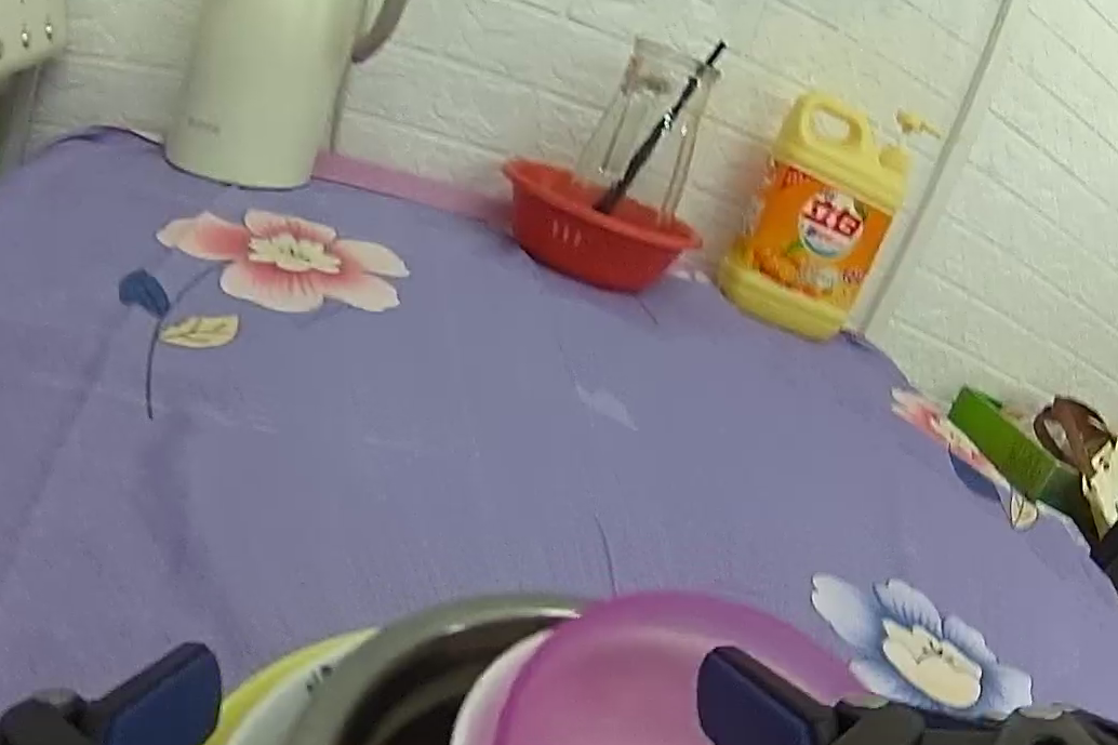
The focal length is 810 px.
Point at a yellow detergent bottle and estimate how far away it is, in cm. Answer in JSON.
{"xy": [828, 197], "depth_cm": 68.2}
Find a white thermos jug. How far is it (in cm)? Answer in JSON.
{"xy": [276, 36], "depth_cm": 53.0}
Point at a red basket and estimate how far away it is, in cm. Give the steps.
Pixel: (624, 250)
Edges: (514, 198), (667, 267)
Apparent size = √((667 - 514)² + (267 - 198)²) = 168 px
Physical size ≈ 13.8 cm
Distance from the camera = focal length × physical size / apparent size = 810 × 13.8 / 168 = 66.5 cm
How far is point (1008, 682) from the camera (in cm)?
34.1
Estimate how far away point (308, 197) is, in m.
0.61
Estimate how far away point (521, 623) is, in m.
0.18
